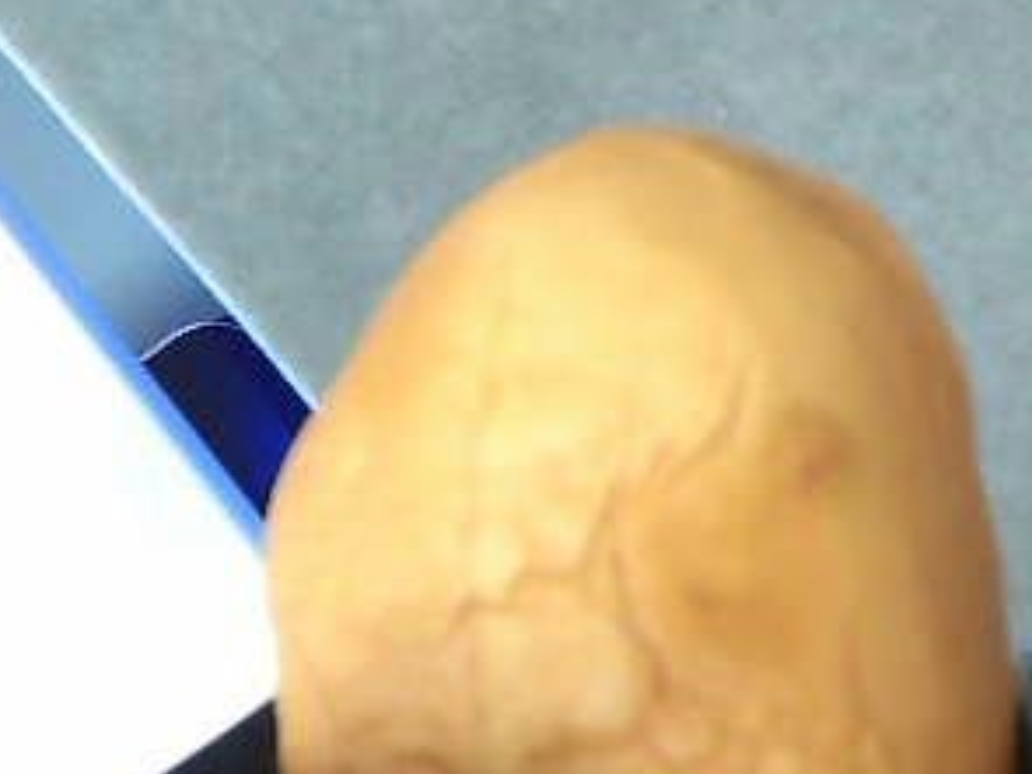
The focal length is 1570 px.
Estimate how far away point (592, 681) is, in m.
0.09
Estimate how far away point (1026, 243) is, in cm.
33.3
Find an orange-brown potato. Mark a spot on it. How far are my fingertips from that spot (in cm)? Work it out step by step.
Where the fingertips would meet: at (697, 709), depth ≈ 13.4 cm
Orange-brown potato: at (638, 551), depth ≈ 9.5 cm
Forward = object depth − fingertip depth = 9.5 − 13.4 = -3.9 cm
Right of the fingertips ≈ -0.4 cm
Down from the fingertips ≈ -1.7 cm
Straight-line distance = √(forward² + right² + down²) = √((-3.9)² + (-0.4)² + (-1.7)²) = 4.3 cm
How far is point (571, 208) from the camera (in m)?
0.10
